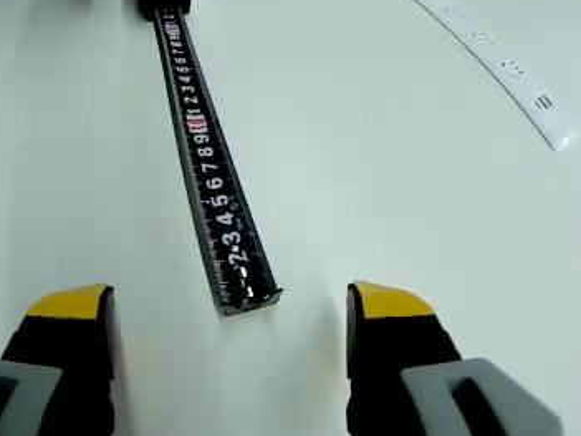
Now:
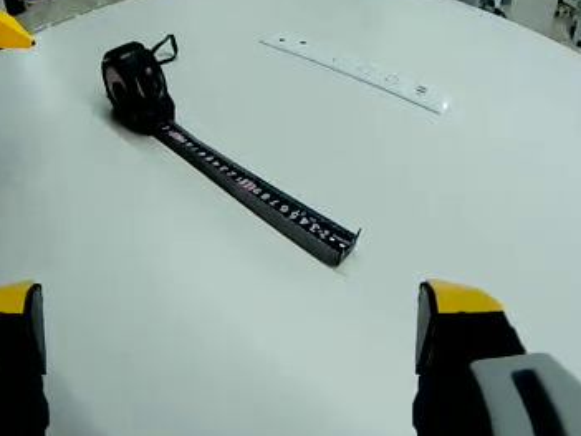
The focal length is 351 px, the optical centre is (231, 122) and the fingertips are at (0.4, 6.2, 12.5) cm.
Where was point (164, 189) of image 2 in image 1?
[120, 85]
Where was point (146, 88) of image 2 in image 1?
out of view
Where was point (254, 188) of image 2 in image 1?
[202, 132]
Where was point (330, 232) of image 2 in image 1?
[245, 258]
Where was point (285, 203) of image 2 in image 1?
[223, 175]
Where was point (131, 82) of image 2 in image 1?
out of view
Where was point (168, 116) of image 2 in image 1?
[179, 5]
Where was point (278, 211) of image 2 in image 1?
[205, 180]
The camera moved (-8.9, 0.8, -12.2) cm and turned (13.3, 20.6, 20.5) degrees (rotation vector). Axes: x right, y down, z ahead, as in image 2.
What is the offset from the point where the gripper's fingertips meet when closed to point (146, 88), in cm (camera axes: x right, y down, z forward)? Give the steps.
Same point in image 1: out of view, so can't triangulate
Estimated depth: about 34.6 cm
Right of the camera: about -8.6 cm
Down from the camera: about -3.4 cm
From the fingertips = (right, down, depth) - fingertips = (-8.6, -3.4, 34.6) - (0.4, 6.2, 12.5) = (-9.0, -9.6, 22.1) cm
Would the fingertips close on that exact spot? no
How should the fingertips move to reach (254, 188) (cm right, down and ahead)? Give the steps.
Same point in image 1: (202, 132)
Lens distortion: small
Corrected for the turn = (202, 132) rotated by (-13.3, -20.6, -20.5) degrees = (86, 256)
Disparity in x = 86 - 254 = -168 px
Pixels from centre = 86 - 231 = -145 px
Depth = (focal length * move right - pixels from centre * move ahead) / disparity = (351 * (-8.9) - (-145) * (-12.2)) / (-168) = (-3123.9 - 1769) / (-168) = -4892.9 / (-168) = 29.1 cm
Right of the camera = (x - centre x) * depth / focal length = (254 - 231) * 29.1 / 351 = 1.9 cm
Down from the camera = (y - centre y) * depth / focal length = (188 - 122) * 29.1 / 351 = 5.5 cm
From the fingertips = (right, down, depth) - fingertips = (1.9, 5.5, 29.1) - (0.4, 6.2, 12.5) = (1.5, -0.7, 16.6) cm
Would the fingertips close on that exact spot? no
